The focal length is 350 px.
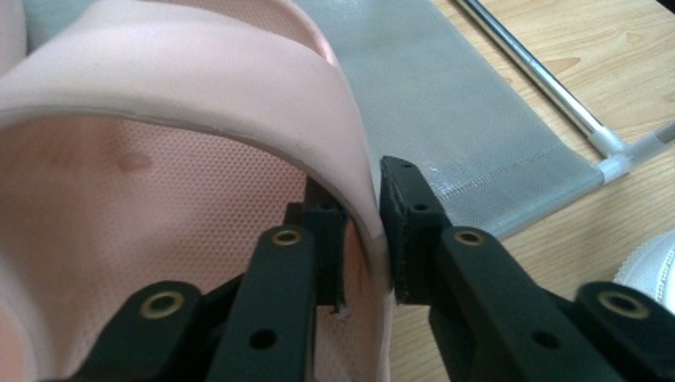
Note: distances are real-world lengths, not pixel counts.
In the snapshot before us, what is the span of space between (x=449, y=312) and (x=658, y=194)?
20.2cm

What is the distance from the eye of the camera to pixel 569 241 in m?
0.17

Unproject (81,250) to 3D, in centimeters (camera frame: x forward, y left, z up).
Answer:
(11.9, 8.9, -2.1)

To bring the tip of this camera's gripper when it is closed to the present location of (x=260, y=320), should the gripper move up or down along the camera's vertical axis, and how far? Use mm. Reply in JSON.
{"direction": "down", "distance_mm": 18}

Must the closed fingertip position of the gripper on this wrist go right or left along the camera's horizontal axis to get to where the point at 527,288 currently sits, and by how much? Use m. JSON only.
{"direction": "right", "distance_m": 0.022}

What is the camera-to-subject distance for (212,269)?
0.13 meters

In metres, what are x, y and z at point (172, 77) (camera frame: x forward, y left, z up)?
(0.072, 0.035, 0.024)

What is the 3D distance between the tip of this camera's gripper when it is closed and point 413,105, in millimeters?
101

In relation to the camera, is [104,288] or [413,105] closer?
[104,288]

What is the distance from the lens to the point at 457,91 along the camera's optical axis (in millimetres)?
205

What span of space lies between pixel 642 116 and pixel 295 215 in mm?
259

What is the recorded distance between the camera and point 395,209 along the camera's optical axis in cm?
8.4

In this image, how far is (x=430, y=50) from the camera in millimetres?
220

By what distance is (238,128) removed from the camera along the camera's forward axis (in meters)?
0.07

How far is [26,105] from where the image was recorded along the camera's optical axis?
0.219 ft

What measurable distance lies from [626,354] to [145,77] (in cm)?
9.6

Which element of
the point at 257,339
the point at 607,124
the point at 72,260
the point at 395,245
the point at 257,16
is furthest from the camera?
the point at 607,124

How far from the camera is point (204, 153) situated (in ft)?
0.50

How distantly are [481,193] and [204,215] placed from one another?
0.425 feet

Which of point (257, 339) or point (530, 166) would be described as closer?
point (257, 339)

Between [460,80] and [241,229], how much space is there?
0.517 feet

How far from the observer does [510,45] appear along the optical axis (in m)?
0.23

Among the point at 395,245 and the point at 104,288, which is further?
the point at 104,288

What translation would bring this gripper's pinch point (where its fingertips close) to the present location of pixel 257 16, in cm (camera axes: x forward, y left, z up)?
(3.3, 4.4, 7.6)

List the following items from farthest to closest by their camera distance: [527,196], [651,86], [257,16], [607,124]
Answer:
[651,86]
[607,124]
[527,196]
[257,16]

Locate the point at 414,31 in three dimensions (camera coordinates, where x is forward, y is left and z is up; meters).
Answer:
(0.226, -0.051, 0.105)

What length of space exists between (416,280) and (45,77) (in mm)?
89
